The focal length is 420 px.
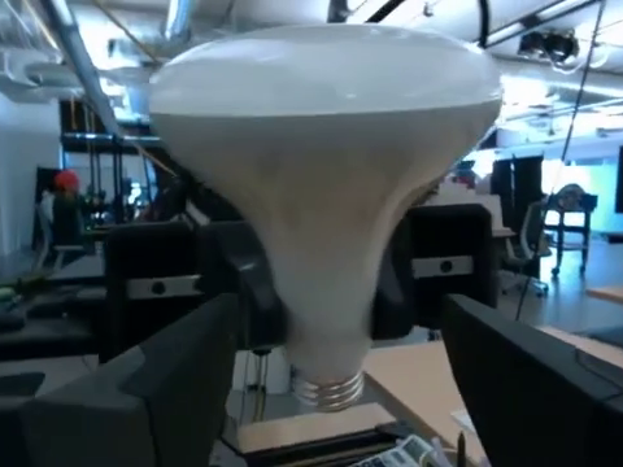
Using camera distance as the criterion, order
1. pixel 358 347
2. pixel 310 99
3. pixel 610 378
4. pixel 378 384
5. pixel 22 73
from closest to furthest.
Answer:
pixel 610 378
pixel 310 99
pixel 358 347
pixel 378 384
pixel 22 73

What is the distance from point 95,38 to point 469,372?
487.4 cm

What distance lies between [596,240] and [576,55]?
189.7 centimetres

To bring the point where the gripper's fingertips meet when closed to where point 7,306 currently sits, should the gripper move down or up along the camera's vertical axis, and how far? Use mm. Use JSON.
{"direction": "down", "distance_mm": 158}

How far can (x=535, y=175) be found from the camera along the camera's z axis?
14.648 feet

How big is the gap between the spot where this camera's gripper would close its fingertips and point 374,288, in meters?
0.021

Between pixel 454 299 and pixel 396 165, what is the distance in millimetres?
36

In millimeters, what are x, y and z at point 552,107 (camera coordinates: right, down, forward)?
(2647, -1393, 4691)

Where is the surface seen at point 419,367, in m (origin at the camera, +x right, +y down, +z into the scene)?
(0.267, 0.332, 1.047)

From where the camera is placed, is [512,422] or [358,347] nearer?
[512,422]

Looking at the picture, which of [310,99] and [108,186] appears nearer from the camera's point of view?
[310,99]

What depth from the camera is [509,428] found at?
0.078 meters

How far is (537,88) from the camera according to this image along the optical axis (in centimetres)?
467.0

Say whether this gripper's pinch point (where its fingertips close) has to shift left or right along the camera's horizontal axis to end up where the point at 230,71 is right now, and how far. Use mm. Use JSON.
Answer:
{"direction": "left", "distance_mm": 25}

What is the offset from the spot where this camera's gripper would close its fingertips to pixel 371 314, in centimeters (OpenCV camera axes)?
(1.1, 0.6, 2.0)

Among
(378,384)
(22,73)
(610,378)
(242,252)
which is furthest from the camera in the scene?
(22,73)

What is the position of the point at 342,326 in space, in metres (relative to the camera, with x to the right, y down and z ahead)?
(0.009, 0.027, 0.124)

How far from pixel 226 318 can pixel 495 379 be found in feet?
0.183

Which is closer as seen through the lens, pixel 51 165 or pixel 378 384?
pixel 378 384

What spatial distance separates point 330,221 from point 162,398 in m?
0.056

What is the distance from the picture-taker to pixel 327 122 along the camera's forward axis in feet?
0.281

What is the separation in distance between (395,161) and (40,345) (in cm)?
101.4

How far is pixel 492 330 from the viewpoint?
3.29 inches

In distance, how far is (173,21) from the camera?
3696 mm

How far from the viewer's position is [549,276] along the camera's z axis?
4.565 meters

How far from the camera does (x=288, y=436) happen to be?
2.363 ft

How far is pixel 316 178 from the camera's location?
94 millimetres
